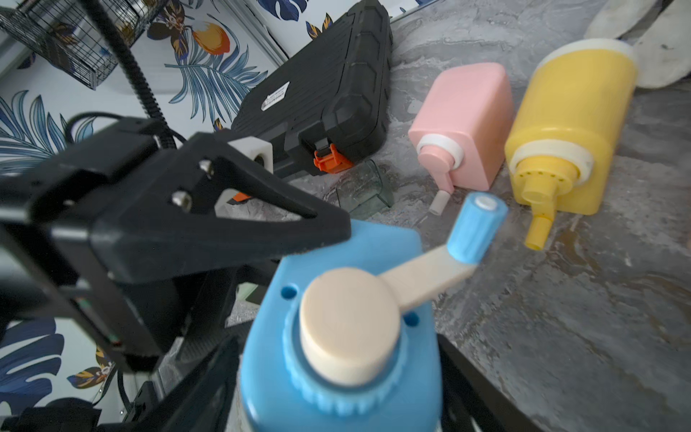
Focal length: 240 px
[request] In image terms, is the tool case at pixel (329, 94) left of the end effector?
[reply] Yes
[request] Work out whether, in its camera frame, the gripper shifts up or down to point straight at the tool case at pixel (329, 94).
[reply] Up
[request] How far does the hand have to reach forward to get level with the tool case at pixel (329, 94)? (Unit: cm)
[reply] 28.8 cm
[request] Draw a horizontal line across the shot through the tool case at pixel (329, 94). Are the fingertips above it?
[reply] No
